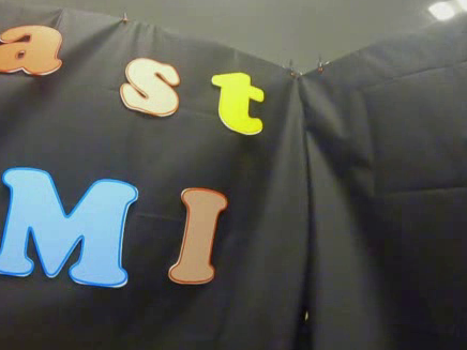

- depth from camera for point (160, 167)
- Around 96 centimeters
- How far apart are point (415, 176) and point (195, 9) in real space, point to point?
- Around 126 centimeters
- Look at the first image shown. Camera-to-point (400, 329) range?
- Around 72 centimeters
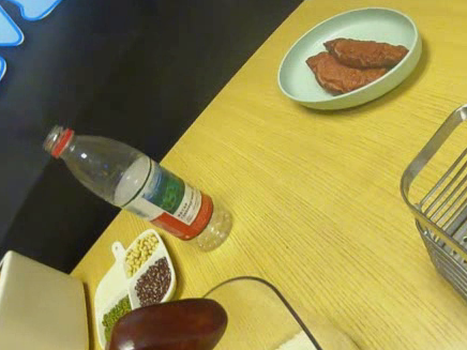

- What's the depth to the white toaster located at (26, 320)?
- Around 36 centimeters
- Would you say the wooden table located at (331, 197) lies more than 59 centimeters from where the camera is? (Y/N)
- N
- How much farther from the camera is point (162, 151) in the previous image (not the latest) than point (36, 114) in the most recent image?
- 43 centimeters
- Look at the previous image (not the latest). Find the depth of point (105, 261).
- Around 80 centimeters
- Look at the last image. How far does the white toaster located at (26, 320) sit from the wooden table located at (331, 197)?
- Around 42 centimeters
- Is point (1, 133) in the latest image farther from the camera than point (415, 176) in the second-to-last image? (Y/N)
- N
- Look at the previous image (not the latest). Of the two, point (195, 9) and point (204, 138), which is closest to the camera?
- Point (204, 138)
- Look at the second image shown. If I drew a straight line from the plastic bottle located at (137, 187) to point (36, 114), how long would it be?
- Around 37 centimeters
